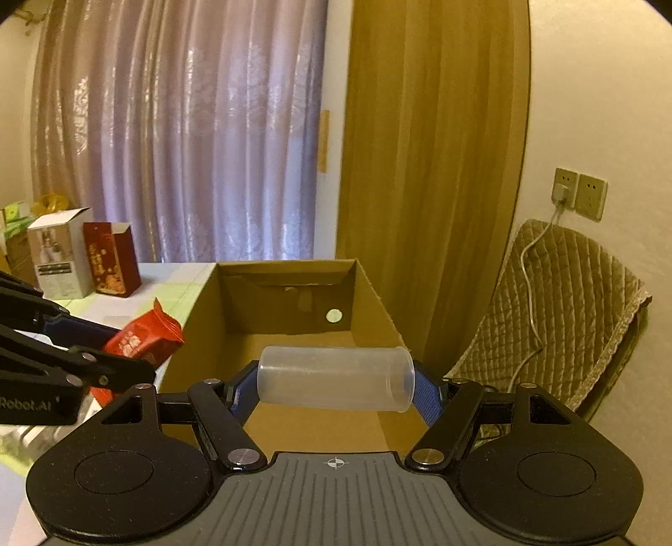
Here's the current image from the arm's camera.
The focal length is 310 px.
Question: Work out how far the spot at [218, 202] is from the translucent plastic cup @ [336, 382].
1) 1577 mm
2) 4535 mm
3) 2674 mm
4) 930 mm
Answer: 1) 1577 mm

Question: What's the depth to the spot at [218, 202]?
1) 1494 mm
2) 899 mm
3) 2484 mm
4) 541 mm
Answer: 1) 1494 mm

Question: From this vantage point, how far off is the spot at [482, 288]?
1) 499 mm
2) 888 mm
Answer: 2) 888 mm

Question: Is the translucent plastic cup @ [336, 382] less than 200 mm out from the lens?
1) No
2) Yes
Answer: 2) Yes

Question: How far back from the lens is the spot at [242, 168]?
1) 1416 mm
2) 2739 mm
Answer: 1) 1416 mm

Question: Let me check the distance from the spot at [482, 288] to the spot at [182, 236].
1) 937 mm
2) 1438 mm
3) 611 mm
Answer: 2) 1438 mm

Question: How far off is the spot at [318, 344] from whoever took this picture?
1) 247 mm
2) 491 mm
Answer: 2) 491 mm

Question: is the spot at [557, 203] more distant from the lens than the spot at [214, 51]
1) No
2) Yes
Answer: 1) No

